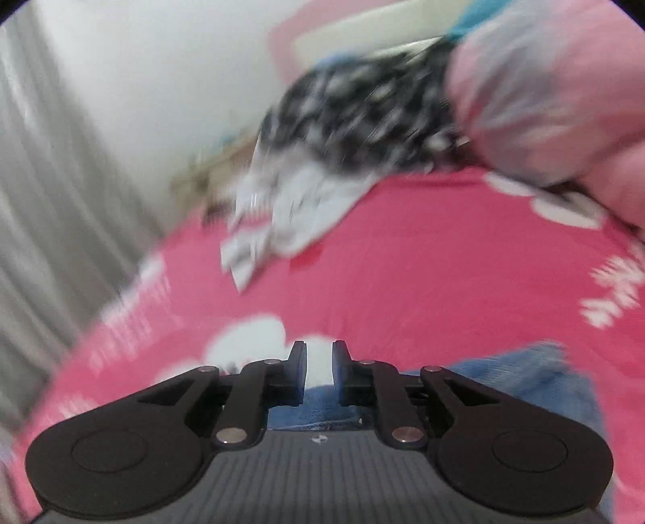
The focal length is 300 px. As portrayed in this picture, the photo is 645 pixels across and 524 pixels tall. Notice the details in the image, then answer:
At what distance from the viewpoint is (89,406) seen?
12.18 inches

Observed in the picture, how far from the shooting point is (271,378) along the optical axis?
88 millimetres

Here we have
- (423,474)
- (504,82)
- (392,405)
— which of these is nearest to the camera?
(423,474)

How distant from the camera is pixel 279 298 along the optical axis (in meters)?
0.346

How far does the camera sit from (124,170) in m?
1.294

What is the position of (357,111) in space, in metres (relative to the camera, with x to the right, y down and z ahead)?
(0.065, -0.276, 0.456)

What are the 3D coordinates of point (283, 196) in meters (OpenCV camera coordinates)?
(-0.070, -0.148, 0.559)

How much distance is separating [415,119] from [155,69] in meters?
1.472

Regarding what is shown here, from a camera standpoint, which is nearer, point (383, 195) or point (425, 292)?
point (425, 292)

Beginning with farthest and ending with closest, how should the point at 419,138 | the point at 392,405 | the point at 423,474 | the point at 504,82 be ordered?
1. the point at 419,138
2. the point at 504,82
3. the point at 392,405
4. the point at 423,474

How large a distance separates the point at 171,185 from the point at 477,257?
160.1 centimetres

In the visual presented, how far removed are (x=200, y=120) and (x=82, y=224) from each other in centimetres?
81.5

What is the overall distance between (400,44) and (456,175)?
0.975 metres

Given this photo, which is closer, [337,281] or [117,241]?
[337,281]

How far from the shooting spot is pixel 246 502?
0.037 metres

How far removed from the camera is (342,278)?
32.3 centimetres

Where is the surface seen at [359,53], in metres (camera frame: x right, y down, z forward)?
(0.169, -0.938, 1.018)

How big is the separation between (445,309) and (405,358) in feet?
0.183

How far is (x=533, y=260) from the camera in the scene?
224 millimetres

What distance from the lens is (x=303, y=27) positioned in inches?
39.80

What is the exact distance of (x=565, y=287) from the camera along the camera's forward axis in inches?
7.32

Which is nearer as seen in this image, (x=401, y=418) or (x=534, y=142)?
(x=401, y=418)

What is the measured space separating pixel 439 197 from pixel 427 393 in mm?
348
